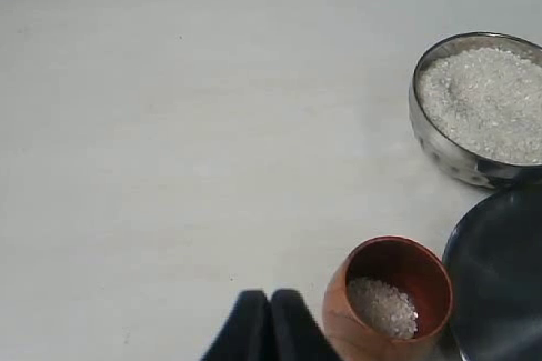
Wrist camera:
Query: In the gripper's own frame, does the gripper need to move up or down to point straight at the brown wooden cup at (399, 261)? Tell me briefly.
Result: Shift down.
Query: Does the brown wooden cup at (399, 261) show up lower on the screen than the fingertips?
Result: No.
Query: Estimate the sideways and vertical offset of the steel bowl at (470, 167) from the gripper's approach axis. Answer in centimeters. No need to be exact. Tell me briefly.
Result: Move 15 cm to the right and 6 cm down.
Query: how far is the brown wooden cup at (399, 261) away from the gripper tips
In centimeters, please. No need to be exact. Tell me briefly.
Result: About 25 cm from the brown wooden cup at (399, 261).
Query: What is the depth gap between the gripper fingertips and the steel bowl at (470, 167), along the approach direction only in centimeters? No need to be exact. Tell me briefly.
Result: Close to 28 cm.
